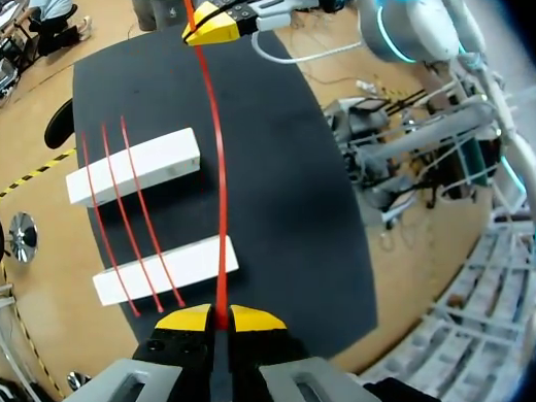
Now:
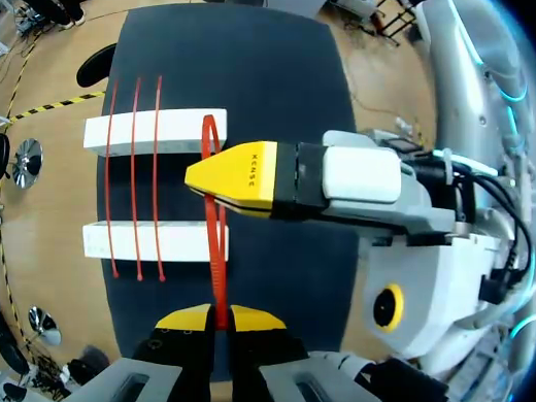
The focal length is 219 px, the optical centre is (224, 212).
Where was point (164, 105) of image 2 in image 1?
[133, 142]
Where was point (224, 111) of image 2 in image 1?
[190, 130]
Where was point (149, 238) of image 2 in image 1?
[158, 269]
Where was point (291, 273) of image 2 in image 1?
[303, 261]
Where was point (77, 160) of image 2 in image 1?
[69, 219]
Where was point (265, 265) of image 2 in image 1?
[276, 261]
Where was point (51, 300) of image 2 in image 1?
[86, 362]
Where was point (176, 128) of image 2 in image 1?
[151, 159]
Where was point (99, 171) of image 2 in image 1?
[92, 223]
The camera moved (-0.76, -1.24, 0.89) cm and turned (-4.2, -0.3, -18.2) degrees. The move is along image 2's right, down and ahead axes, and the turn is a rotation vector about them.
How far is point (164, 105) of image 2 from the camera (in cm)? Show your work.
In image 1: (133, 142)
Lens distortion: too large to triangulate
Estimated depth ≈ 46.4 cm
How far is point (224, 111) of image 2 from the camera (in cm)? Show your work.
In image 1: (190, 130)
Lens distortion: too large to triangulate
Estimated depth ≈ 37.4 cm
